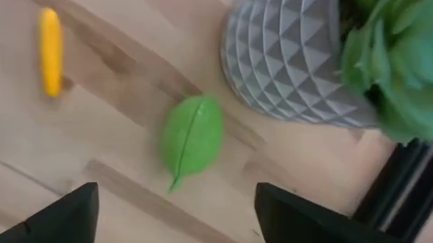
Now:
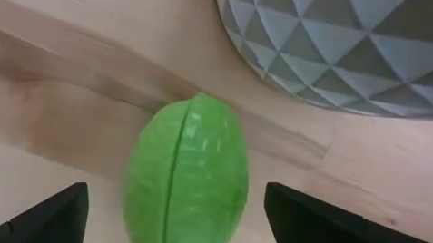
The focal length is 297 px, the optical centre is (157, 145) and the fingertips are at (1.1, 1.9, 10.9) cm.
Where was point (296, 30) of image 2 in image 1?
[251, 73]
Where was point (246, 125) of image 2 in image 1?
[225, 118]
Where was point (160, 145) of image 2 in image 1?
[183, 116]
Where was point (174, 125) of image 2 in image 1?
[192, 109]
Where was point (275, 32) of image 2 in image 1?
[244, 73]
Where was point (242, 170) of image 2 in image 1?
[219, 138]
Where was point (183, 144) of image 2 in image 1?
[196, 117]
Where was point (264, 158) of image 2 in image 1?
[231, 137]
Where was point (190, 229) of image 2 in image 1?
[195, 150]
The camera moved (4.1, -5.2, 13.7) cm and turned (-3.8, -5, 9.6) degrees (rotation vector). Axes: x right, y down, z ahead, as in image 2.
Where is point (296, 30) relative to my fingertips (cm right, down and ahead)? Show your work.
Same point in image 1: (251, 73)
Lens distortion: small
With the camera's turn undone = (251, 73) rotated by (3.8, 5, -9.6) degrees = (267, 31)
Shift in x = 267 − 296 = -29 px
Pixels from centre = 267 − 157 = 110 px
Depth = (focal length × move right − pixels from centre × move ahead) / shift = (297 × 4.1 − 110 × 13.7) / (-29) = (1217.7 − 1507) / (-29) = -289.3 / (-29) = 10.0 cm
Right of the camera = (x − centre x) × depth / focal length = (296 − 157) × 10.0 / 297 = 4.7 cm
Down from the camera = (y − centre y) × depth / focal length = (30 − 145) × 10.0 / 297 = -3.9 cm
From the fingertips = (right, down, depth) − fingertips = (4.7, -3.9, 10.0) − (1.1, 1.9, 10.9) = (3.6, -5.8, -0.9) cm
Between the fingers? no
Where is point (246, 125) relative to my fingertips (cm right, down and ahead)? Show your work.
Same point in image 1: (225, 118)
Lens distortion: small
With the camera's turn undone = (225, 118) rotated by (3.8, 5, -9.6) degrees = (246, 84)
Shift in y = 84 − 125 = -41 px
Pixels from centre = 84 − 145 = -61 px
Depth = (focal length × move down − pixels from centre × move ahead) / shift = (297 × (-5.2) − (-61) × 13.7) / (-41) = (-1544.4 − (-835.7)) / (-41) = -708.7 / (-41) = 17.3 cm
Right of the camera = (x − centre x) × depth / focal length = (246 − 157) × 17.3 / 297 = 5.2 cm
Down from the camera = (y − centre y) × depth / focal length = (125 − 145) × 17.3 / 297 = -1.2 cm
From the fingertips = (right, down, depth) − fingertips = (5.2, -1.2, 17.3) − (1.1, 1.9, 10.9) = (4.1, -3.1, 6.4) cm
Between the fingers? no
